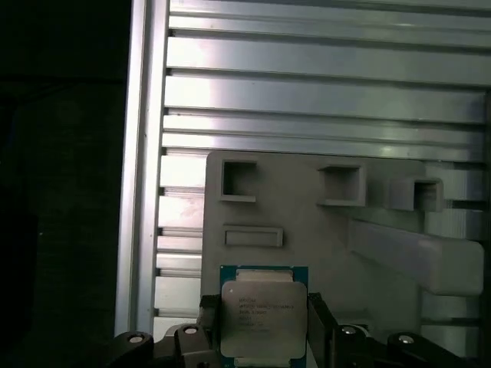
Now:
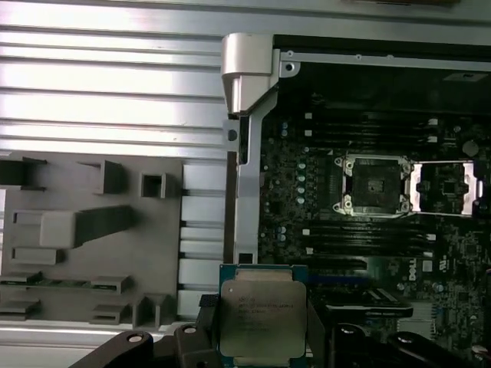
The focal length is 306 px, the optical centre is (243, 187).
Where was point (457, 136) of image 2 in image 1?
out of view
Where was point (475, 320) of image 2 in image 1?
out of view
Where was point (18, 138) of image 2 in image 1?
[219, 132]
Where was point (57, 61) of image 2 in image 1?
[270, 34]
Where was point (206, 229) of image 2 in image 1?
hidden
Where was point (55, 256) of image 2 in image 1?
hidden
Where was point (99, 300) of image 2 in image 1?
hidden
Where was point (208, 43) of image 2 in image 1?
[462, 14]
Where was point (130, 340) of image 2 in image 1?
on the gripper
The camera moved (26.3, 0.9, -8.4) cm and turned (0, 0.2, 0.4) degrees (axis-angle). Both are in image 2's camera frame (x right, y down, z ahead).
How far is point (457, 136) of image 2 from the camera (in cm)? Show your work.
Match in image 1: out of view, so can't triangulate
Depth ≈ 36.9 cm
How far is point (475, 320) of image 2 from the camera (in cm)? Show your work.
Match in image 1: out of view, so can't triangulate
Depth ≈ 36.9 cm
